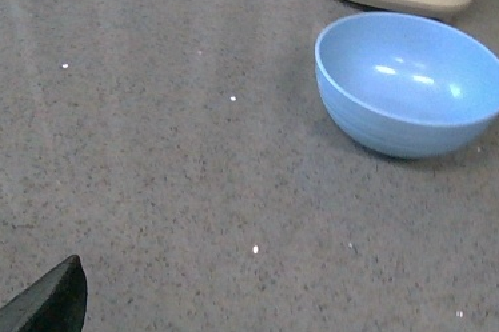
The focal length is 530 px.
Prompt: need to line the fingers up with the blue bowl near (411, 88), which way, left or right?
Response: right

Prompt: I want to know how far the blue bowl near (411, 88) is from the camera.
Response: 41.5 cm

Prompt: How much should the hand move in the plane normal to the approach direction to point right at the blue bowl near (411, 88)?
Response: right: 11.5 cm; down: 8.7 cm

